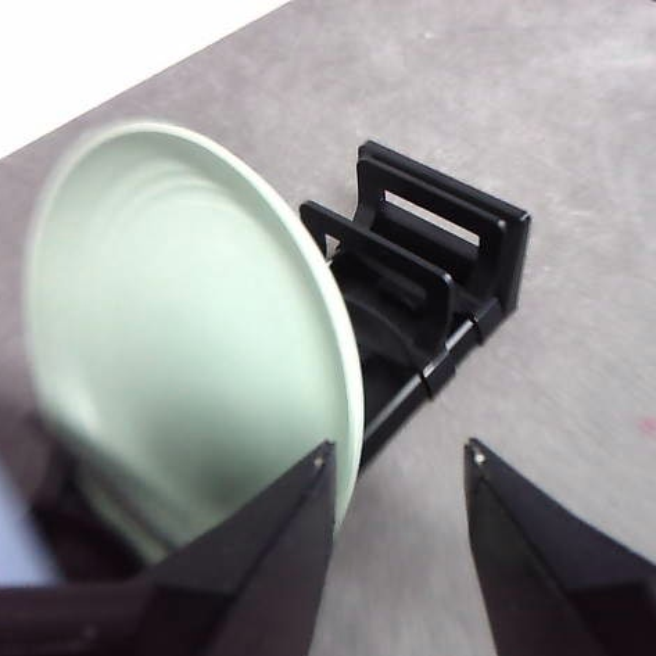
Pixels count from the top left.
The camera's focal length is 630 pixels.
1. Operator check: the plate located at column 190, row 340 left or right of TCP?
Should be left.
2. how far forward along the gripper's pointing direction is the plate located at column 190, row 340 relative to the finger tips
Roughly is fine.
Roughly 13 cm ahead of the tips.
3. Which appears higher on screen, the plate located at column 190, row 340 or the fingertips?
In the picture, the plate located at column 190, row 340 appears higher than the fingertips.
